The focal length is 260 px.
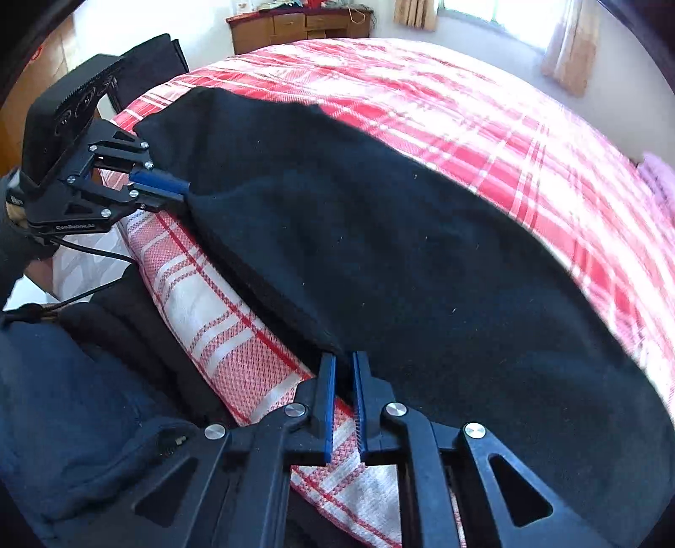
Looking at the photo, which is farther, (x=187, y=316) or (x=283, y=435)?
(x=187, y=316)

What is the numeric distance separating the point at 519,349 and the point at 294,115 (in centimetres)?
26.2

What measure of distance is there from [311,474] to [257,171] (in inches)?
8.21

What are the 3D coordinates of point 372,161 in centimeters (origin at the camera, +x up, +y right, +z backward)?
(9.6, 2.4, -17.5)

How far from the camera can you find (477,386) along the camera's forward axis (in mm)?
111

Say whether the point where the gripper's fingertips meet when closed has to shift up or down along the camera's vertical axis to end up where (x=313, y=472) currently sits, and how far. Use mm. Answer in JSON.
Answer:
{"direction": "down", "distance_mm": 56}

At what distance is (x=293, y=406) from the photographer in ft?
0.257

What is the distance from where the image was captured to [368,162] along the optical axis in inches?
6.87

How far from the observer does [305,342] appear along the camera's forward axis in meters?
0.131

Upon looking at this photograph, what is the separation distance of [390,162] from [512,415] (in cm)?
18.4

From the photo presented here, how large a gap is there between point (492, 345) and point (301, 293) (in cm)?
10.7

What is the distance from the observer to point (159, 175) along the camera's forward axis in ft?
0.500

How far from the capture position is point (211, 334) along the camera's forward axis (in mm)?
140

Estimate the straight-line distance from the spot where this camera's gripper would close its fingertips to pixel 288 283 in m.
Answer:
0.051

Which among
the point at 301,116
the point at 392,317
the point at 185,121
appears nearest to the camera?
the point at 392,317

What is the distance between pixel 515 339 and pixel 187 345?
195 mm

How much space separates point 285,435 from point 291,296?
0.082 meters

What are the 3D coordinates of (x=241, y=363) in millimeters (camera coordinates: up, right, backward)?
(-40, -54, -131)

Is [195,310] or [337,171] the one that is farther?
[337,171]

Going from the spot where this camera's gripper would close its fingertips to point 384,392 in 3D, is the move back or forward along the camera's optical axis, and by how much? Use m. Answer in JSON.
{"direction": "back", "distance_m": 0.040}

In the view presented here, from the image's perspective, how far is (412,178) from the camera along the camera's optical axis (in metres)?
0.169

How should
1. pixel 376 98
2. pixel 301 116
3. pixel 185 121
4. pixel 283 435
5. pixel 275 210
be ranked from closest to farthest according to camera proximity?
pixel 283 435, pixel 275 210, pixel 301 116, pixel 185 121, pixel 376 98

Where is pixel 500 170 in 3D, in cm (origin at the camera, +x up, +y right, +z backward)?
(12.0, 16.0, -20.3)

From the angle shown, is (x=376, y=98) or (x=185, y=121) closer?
(x=185, y=121)

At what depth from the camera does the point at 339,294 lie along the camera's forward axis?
5.42 inches

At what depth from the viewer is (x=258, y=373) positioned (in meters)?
0.129

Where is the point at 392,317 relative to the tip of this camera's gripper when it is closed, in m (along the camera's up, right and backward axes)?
(0.023, 0.026, -0.001)
